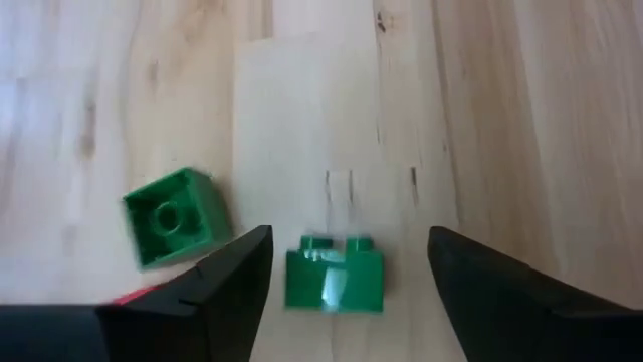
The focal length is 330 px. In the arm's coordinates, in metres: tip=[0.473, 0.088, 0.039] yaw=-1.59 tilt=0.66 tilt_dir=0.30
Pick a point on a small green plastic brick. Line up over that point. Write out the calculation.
Small green plastic brick: at (334, 279)
Spot straight below the gripper: (363, 246)
Offset right in the image ~ -0.008 m
Offset up in the image ~ -0.012 m
Image right, in the arm's axes = (cos(yaw), sin(yaw)) = (cos(-1.59), sin(-1.59)) = (-0.019, -1.000)
Image up, in the arm's axes = (-sin(yaw), cos(yaw)) = (1.000, -0.019)
Move = offset right * image right + offset up * image up = -0.008 * (-0.019, -1.000) + (-0.012) * (1.000, -0.019) = (-0.012, 0.008) m
New position = tip + move = (0.473, 0.088) + (-0.012, 0.008) = (0.461, 0.096) m
Length of the move = sqrt((-0.012)**2 + 0.008**2) = 0.014 m
Lined up before moving (within 0.02 m)? 0.014 < 0.02, so yes
